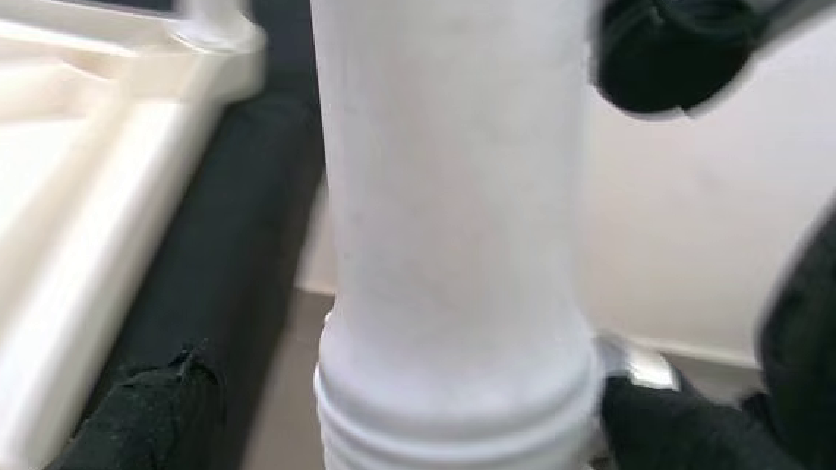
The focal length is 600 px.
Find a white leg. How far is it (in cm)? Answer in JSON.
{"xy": [460, 374], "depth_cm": 8.4}
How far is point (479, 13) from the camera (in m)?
0.06
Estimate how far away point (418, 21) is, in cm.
6.5
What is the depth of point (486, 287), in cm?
7.9
